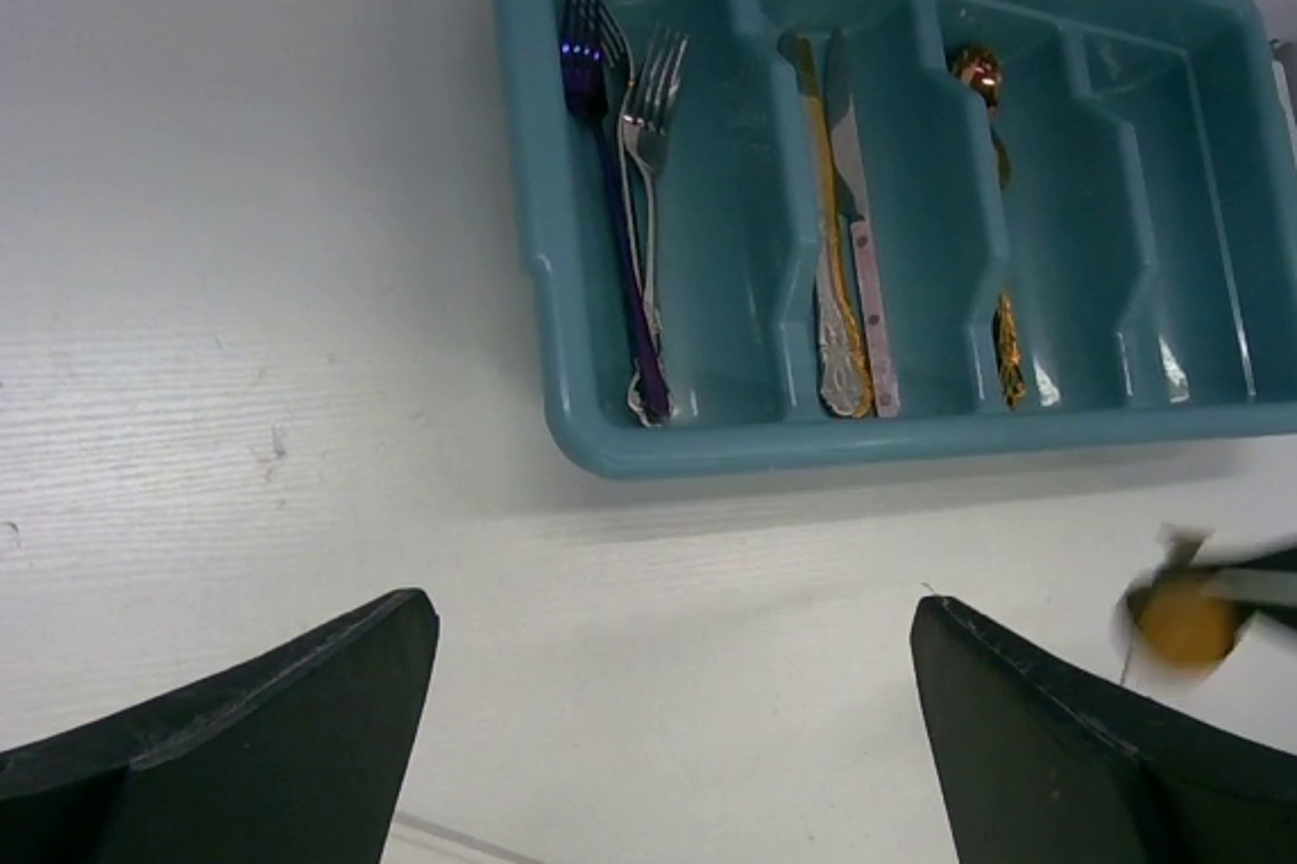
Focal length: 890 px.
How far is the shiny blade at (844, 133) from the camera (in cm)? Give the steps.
Actual span ≈ 10.8 cm
Endpoints: (831, 40), (856, 217)
Span in the image = sqrt((856 - 831)^2 + (217 - 40)^2) = 179 px
Depth = focal length * actual span / span in the image = 890 * 10.8 / 179 = 53.7 cm
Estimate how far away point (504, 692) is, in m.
0.397
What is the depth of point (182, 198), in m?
0.367
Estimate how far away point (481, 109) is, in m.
0.430
